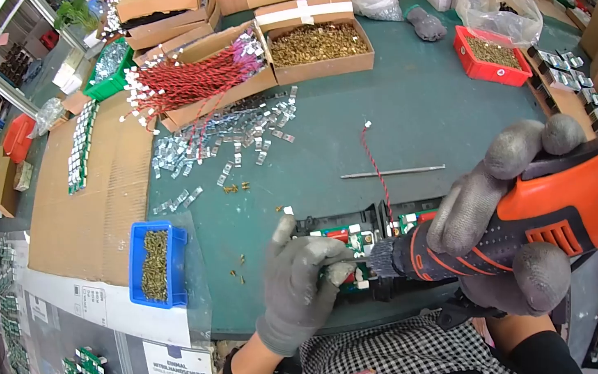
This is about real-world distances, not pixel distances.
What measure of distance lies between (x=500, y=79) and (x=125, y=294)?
3.124 ft

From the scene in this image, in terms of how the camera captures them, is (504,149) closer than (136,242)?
Yes

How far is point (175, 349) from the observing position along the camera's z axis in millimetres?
347

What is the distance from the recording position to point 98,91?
0.545m

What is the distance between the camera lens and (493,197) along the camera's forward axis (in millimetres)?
95

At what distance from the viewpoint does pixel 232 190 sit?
0.433 m

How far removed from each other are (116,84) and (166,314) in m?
0.613

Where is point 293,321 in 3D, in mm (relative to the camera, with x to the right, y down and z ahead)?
(-4, 130, 220)

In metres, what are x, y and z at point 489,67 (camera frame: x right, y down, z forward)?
(0.435, -0.256, 0.400)

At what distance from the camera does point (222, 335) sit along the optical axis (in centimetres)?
35.6

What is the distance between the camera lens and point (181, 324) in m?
0.364

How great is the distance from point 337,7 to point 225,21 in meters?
0.377

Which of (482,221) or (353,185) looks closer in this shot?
(482,221)

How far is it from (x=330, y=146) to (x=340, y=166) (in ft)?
0.132

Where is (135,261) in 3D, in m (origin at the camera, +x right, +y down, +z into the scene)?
(-0.287, 0.138, 0.367)

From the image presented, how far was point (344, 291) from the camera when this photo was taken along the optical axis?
32.1 cm

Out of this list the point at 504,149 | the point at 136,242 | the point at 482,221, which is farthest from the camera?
the point at 136,242

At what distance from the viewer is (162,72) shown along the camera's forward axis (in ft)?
1.288

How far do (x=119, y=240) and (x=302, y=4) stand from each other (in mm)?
626

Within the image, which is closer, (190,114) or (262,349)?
(262,349)

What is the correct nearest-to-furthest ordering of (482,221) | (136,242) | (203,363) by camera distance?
(482,221)
(203,363)
(136,242)

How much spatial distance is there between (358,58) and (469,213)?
44.0 centimetres

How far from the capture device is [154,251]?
0.392m
